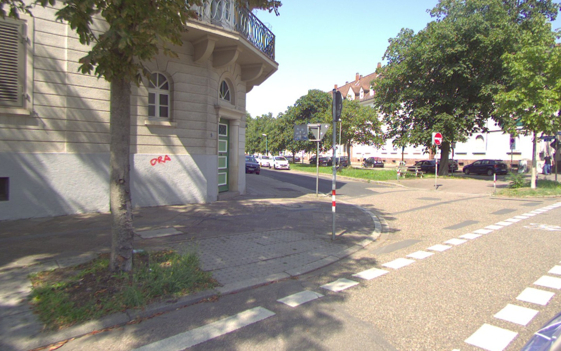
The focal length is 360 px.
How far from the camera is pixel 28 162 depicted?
6.81 meters

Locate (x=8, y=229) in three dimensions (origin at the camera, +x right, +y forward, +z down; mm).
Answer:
(-4763, 6031, 907)

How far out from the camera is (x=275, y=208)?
9.90 m

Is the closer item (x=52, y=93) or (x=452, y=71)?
(x=52, y=93)

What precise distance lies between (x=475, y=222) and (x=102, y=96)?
29.9ft

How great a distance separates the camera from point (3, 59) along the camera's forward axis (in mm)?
6450

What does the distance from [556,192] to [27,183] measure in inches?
749

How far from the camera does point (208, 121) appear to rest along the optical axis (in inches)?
389

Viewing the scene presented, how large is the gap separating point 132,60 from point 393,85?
26204 millimetres

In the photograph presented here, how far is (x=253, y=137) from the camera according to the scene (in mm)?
66256

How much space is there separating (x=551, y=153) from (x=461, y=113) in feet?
54.0

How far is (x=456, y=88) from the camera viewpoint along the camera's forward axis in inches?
961

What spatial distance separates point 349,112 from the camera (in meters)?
32.9

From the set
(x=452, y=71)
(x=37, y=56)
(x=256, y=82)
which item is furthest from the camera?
(x=452, y=71)

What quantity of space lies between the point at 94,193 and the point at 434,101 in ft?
74.6

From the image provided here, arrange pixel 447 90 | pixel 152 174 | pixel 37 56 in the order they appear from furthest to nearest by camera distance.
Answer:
pixel 447 90 > pixel 152 174 > pixel 37 56

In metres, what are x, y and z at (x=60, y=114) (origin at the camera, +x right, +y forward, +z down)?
(-4.63, 7.19, -1.22)

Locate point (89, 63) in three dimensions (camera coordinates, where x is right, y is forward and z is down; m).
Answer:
(-2.28, 4.08, -1.29)

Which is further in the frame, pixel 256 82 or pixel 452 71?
pixel 452 71

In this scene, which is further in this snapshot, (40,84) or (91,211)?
(91,211)

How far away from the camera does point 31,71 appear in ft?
22.2

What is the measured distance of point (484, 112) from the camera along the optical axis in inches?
985

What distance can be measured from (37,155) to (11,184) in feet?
2.26
